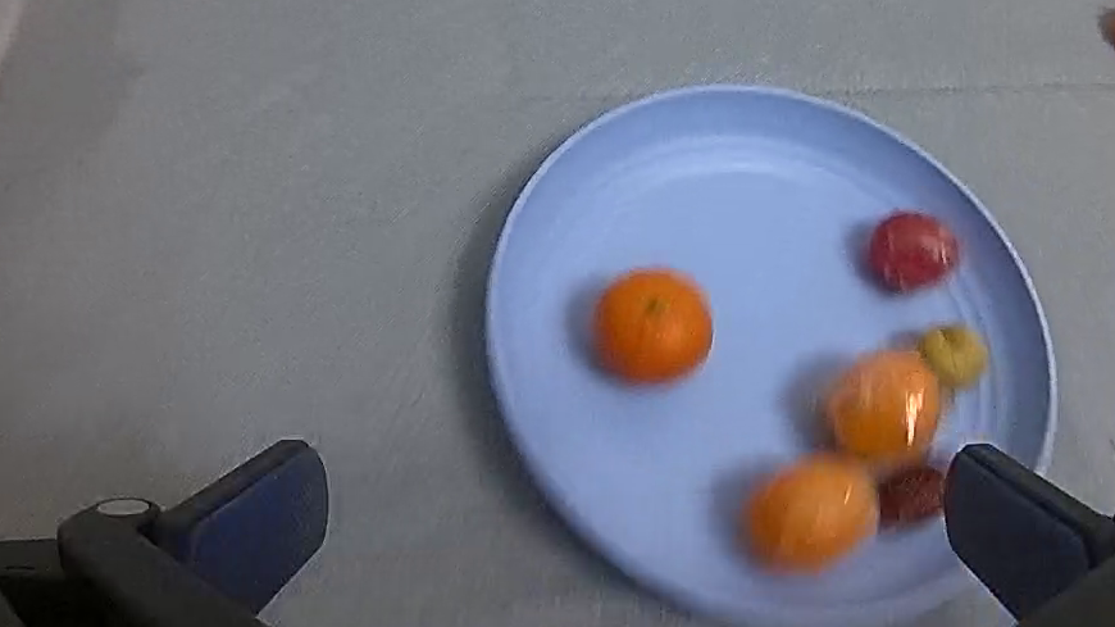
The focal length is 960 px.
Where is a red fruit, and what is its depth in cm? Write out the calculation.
Pixel: (915, 248)
Edges: (881, 282), (940, 222)
Size in pixels = sqrt((940 - 881)^2 + (282 - 222)^2) = 84 px
Physical size ≈ 3.1 cm
Distance = focal length * physical size / size in pixels = 960 * 3.1 / 84 = 35.4 cm
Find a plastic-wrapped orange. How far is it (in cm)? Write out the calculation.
Pixel: (815, 508)
Edges: (750, 548), (871, 479)
Size in pixels = sqrt((871 - 750)^2 + (548 - 479)^2) = 139 px
Physical size ≈ 4.2 cm
Distance = focal length * physical size / size in pixels = 960 * 4.2 / 139 = 29.0 cm
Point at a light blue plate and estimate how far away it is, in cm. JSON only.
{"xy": [759, 195], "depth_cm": 35.0}
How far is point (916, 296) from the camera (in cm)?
34.0
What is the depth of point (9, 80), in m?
0.228
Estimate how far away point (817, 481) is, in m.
0.270
